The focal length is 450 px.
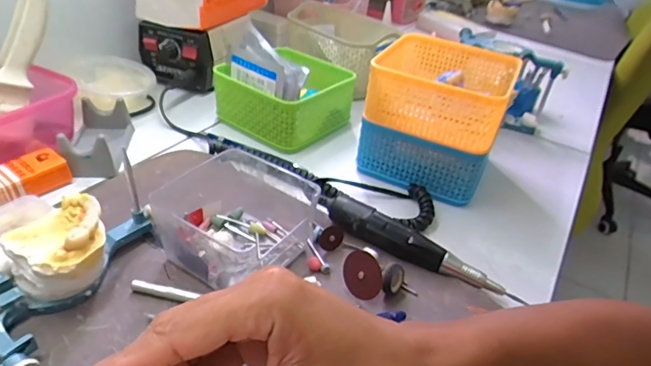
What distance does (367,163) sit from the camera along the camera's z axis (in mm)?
479

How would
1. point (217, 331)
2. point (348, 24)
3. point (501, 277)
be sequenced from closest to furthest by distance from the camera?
point (217, 331), point (501, 277), point (348, 24)

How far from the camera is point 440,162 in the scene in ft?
1.432

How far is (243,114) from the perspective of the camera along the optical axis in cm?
51.7

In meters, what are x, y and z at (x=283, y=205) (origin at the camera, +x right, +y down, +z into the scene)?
(-0.039, 0.020, 0.414)

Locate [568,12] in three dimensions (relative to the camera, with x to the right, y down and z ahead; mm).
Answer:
(631, -443, 1175)

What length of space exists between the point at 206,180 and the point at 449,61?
29.8 centimetres

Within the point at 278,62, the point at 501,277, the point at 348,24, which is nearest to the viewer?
the point at 278,62

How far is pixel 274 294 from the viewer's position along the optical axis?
186mm

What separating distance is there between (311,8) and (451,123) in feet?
1.372

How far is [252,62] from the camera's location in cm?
49.7

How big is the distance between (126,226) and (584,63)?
0.886m

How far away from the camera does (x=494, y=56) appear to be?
49.3 centimetres

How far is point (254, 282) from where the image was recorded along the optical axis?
0.192 meters

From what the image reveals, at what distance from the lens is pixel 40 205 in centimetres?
37.2

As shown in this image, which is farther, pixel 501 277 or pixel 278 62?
pixel 501 277

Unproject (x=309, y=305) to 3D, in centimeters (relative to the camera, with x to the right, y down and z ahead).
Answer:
(-0.7, 5.1, 18.9)

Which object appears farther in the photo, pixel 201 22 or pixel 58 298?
pixel 201 22

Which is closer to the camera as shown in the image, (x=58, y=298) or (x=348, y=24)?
(x=58, y=298)

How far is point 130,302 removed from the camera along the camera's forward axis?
32.3 centimetres

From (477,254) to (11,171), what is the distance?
556mm

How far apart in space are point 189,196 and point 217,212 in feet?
0.188

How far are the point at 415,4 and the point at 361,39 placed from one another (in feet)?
1.117
